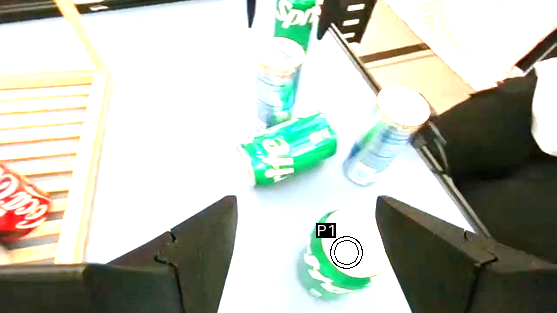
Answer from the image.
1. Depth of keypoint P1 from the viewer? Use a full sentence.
The picture puts keypoint P1 at a depth of 21.4 cm.
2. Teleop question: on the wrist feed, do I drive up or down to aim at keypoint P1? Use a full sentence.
For pointing at keypoint P1, the required shift in the wrist image is down.
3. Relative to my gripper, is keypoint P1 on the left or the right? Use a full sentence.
For alignment with keypoint P1, the direction of travel is right.
